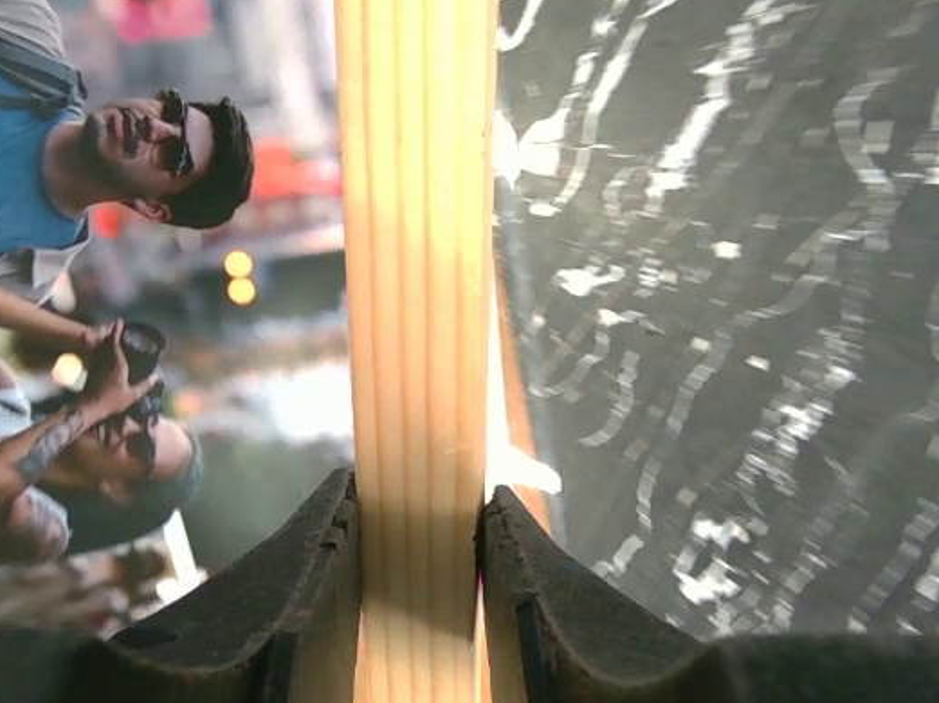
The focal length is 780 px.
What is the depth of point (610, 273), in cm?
27.7
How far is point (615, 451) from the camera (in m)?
0.305
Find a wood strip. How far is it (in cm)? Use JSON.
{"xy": [413, 8], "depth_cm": 10.2}
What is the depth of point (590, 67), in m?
0.250
